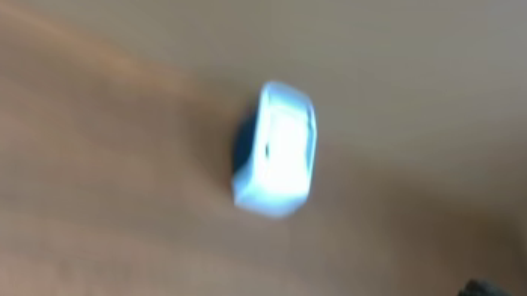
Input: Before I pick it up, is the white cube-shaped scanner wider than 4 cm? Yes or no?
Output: Yes
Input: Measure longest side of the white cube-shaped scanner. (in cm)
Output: 16.6 cm
